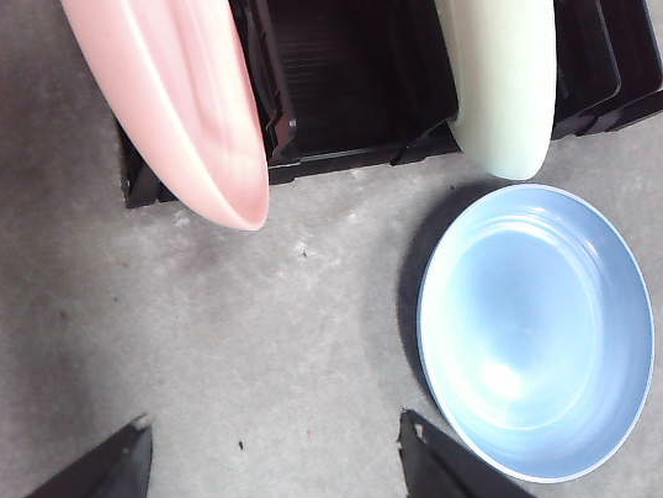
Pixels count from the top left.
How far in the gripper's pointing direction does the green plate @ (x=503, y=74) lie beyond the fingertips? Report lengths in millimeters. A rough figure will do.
Looks like 150 millimeters.
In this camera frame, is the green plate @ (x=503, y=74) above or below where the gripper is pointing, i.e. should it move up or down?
Up from the camera's view.
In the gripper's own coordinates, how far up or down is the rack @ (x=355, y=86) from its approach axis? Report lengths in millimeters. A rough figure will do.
71 millimeters up.
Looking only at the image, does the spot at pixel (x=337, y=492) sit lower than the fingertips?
Yes.
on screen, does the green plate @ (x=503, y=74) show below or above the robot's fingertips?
In the image, the green plate @ (x=503, y=74) is above the robot's fingertips.
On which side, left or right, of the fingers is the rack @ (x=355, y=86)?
Easy: right.
